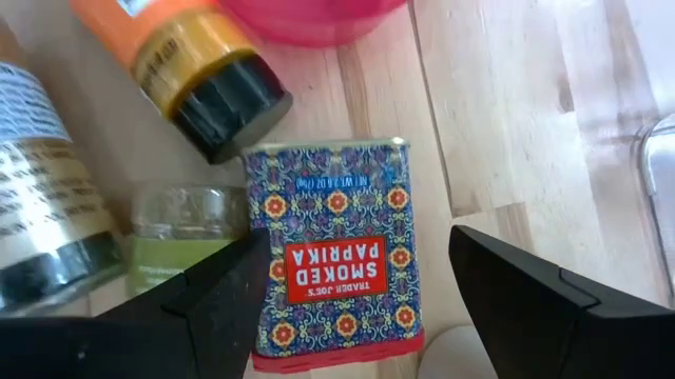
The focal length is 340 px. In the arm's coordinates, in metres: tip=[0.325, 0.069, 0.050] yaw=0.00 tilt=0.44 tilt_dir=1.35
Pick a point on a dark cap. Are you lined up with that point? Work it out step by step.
Dark cap: pixel (234, 105)
Where the gripper would land: (361, 241)
Error right in the image ≈ -0.046 m
Error up in the image ≈ 0.047 m
Image right, in the arm's axes = (cos(yaw), sin(yaw)) = (cos(0.00), sin(0.00)) = (1.000, 0.000)
Image up, in the arm's axes = (-sin(yaw), cos(yaw)) = (0.000, 1.000)
Move = error right * image right + error up * image up = -0.046 * (1.000, 0.000) + 0.047 * (0.000, 1.000) = (-0.046, 0.047) m
New position = tip + move = (0.325, 0.069) + (-0.046, 0.047) = (0.279, 0.116) m
Length of the move = sqrt((-0.046)^2 + 0.047^2) = 0.066 m
Lined up (within 0.02 m)? 0.066 >= 0.02, so no
